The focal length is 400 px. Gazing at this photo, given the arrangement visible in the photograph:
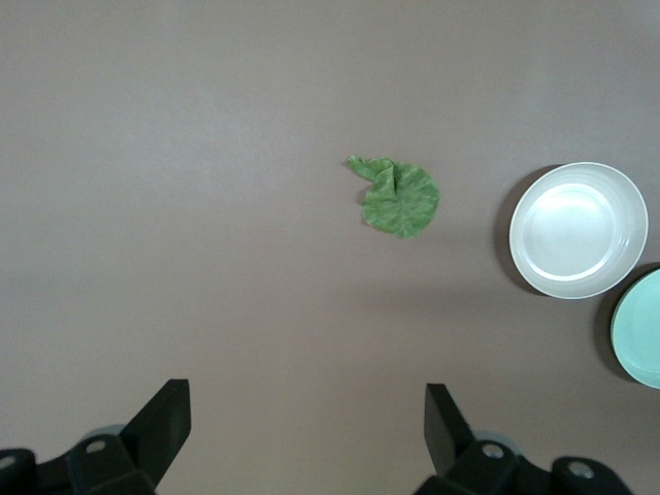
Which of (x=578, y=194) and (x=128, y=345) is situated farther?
(x=128, y=345)

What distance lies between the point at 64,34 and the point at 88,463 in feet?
2.14

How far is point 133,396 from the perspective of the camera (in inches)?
25.01

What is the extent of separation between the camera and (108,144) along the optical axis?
0.57 metres

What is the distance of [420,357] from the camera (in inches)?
24.57

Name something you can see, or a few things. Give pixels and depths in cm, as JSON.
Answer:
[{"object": "beige plate", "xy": [579, 229], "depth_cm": 58.6}, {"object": "leaf", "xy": [398, 196], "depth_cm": 57.7}]

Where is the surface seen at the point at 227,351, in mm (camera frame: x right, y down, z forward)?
(-165, 155, 623)

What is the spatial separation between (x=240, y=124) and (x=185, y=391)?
1.608 feet

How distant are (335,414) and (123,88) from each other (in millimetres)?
582

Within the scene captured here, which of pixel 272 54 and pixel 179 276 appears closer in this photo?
pixel 272 54

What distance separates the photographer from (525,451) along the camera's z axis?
650 millimetres

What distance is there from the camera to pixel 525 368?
627 millimetres

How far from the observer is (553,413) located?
0.64 metres

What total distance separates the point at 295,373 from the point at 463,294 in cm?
28.8

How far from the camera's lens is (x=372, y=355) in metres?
0.62

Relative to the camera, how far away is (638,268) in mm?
602

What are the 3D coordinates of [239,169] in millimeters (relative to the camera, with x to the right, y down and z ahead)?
(-135, -119, 579)

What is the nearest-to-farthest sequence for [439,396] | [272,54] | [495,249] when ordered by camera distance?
[439,396] → [272,54] → [495,249]
